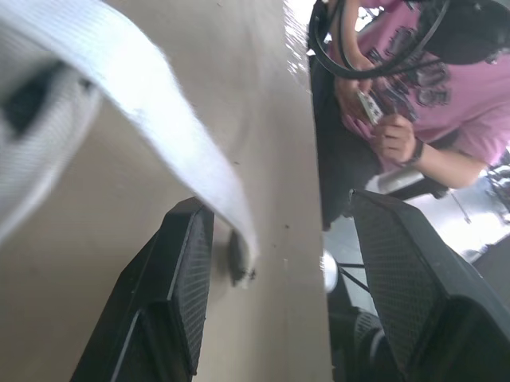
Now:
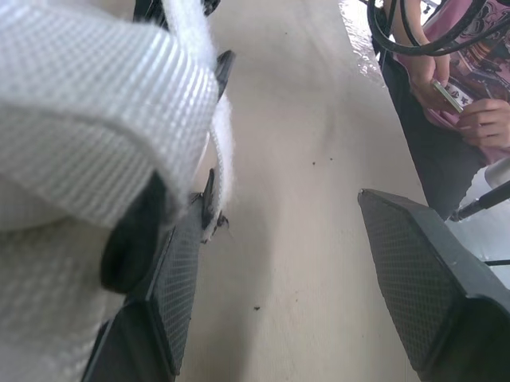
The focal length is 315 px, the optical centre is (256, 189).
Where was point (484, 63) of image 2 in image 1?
[398, 83]
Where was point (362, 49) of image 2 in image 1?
[295, 45]
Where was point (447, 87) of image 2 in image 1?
[366, 98]
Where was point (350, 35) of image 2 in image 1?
[287, 26]
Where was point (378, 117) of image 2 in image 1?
[294, 123]
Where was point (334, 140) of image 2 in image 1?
[245, 142]
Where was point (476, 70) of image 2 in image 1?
[390, 88]
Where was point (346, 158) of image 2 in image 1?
[253, 164]
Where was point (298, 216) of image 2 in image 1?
hidden
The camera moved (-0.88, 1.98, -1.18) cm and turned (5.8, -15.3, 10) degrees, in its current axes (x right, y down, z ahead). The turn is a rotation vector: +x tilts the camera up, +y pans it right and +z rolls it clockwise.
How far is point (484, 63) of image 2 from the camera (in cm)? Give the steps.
In image 1: (398, 83)
Lens distortion: small
Corrected for the turn = (398, 83) rotated by (-5.8, 15.3, -10) degrees = (485, 69)
Parallax in y = 69 - 63 = 6 px, too small to triangulate
Estimated depth ≈ 72.7 cm
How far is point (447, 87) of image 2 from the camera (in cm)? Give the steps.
In image 1: (366, 98)
Lens distortion: small
Corrected for the turn = (366, 98) rotated by (-5.8, 15.3, -10) degrees = (449, 95)
Parallax in y = 95 - 87 = 8 px, too small to triangulate
Estimated depth ≈ 76.0 cm
